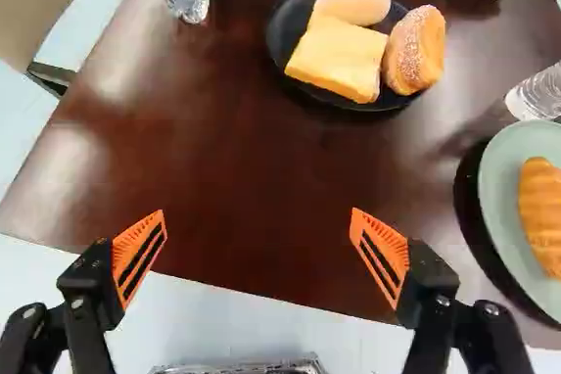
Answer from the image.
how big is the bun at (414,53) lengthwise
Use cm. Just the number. 11.4
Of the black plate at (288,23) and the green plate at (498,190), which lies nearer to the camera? green plate
